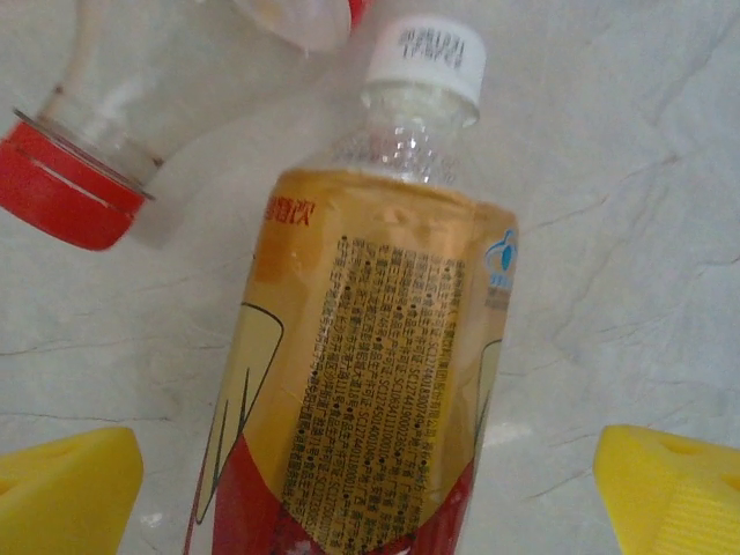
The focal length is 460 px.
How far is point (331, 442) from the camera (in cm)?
9.0
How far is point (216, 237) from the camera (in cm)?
14.3
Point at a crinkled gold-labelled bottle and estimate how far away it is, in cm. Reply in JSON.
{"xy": [376, 347], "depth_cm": 9.0}
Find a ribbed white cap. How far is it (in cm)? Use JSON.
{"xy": [423, 53], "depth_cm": 10.6}
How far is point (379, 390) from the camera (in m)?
0.090
